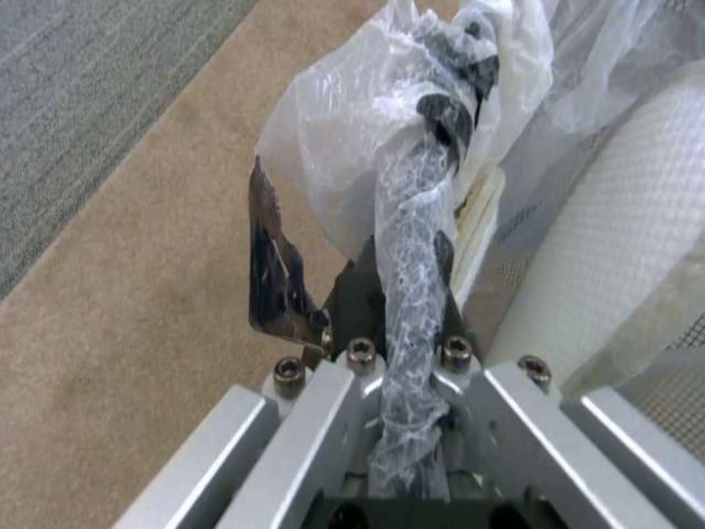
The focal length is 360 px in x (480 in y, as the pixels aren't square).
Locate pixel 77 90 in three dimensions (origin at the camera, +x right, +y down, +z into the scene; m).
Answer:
(-0.425, -0.205, 0.546)

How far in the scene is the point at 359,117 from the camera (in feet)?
0.430

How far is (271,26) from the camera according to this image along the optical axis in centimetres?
63.1

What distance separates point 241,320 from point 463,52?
36.4cm

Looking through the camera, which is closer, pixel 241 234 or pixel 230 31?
pixel 241 234

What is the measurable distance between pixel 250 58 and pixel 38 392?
0.454m

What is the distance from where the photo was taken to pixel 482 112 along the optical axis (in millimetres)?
138

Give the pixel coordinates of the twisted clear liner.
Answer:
(411, 242)

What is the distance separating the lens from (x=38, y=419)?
37.1 cm

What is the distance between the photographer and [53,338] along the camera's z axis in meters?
0.402

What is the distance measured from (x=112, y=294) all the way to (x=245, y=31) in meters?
0.397

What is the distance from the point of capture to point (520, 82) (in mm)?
146

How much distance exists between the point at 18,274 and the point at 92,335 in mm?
121

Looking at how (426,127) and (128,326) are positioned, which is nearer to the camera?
(426,127)

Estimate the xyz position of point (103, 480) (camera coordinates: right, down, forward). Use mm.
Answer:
(-252, 160, 357)

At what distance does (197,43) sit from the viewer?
1.993ft

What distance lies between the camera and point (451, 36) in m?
0.132

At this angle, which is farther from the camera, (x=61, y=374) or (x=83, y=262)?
(x=83, y=262)
